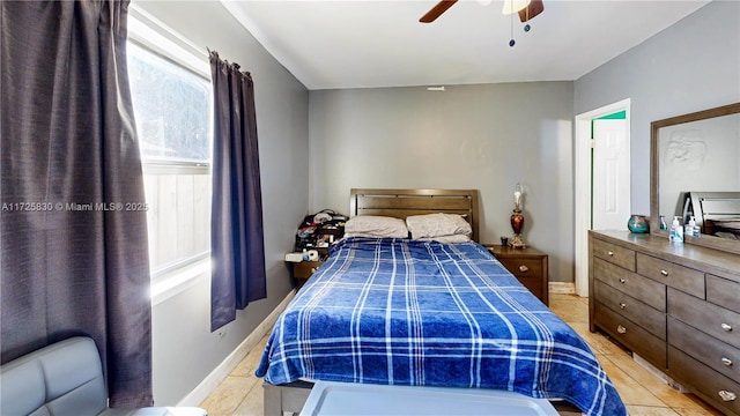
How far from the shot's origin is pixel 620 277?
2379 mm

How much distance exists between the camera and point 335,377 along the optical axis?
1.48 metres

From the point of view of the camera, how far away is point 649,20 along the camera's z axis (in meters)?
2.30

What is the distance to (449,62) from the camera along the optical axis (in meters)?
3.05

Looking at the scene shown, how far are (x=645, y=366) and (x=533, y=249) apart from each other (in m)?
1.44

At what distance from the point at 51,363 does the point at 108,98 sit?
889mm

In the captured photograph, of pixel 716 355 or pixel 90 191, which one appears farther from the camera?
pixel 716 355

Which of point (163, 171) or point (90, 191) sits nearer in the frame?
point (90, 191)

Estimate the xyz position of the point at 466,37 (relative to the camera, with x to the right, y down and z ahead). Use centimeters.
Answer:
(78, -137, 254)

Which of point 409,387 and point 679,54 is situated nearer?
point 409,387

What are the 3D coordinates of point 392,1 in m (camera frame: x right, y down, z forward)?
(0.15, -1.34, 2.06)

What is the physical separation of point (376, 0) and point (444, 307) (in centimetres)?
193

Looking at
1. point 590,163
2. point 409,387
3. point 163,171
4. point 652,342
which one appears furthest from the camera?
point 590,163

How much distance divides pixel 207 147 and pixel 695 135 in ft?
10.8

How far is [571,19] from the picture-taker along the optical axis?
227 cm

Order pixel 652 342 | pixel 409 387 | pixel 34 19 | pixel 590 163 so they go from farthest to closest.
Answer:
pixel 590 163, pixel 652 342, pixel 409 387, pixel 34 19

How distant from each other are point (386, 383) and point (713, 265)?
1833 millimetres

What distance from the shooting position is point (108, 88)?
116 centimetres

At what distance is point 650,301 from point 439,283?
4.65 ft

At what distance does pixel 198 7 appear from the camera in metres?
1.83

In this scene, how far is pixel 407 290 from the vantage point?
1.89 meters

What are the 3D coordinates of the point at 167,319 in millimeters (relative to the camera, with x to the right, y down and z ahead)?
(-1030, 566, 1606)

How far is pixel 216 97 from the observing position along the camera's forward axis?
1.91 metres
